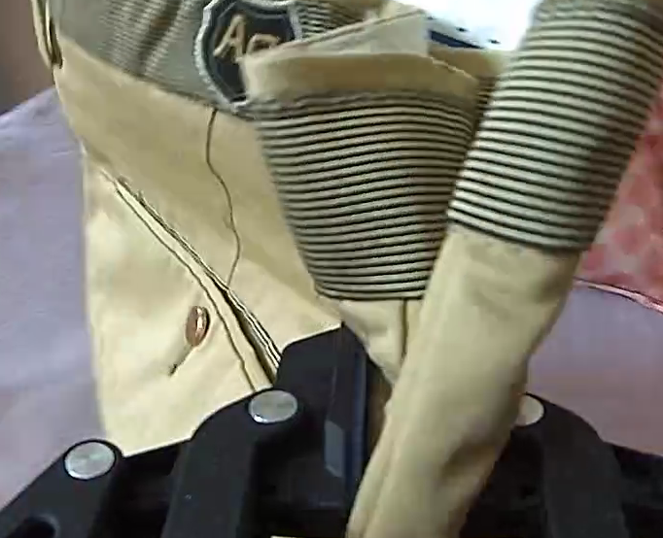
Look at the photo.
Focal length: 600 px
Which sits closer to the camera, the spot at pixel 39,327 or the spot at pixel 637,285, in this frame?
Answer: the spot at pixel 39,327
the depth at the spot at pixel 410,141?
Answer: roughly 8.0 cm
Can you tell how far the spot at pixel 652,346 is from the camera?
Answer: roughly 45.1 cm
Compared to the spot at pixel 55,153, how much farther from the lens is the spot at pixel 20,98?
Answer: roughly 29.4 cm
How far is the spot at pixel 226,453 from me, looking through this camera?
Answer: roughly 7.7 cm
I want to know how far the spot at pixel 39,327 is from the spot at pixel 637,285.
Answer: roughly 46.8 cm
